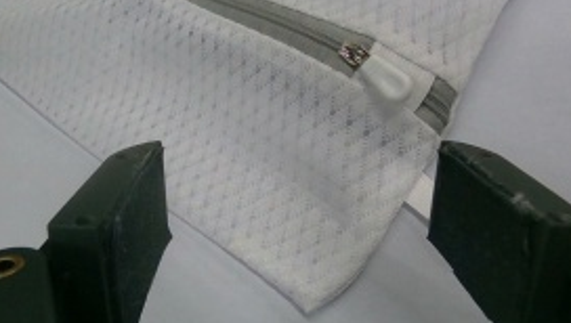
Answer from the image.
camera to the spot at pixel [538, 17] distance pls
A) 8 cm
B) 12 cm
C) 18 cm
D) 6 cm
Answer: C) 18 cm
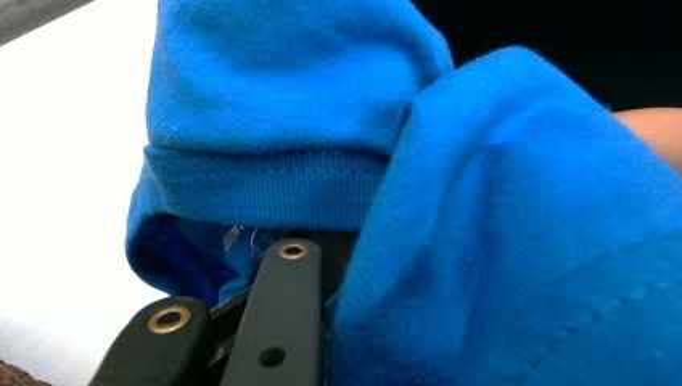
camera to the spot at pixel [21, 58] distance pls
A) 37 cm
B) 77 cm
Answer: A) 37 cm
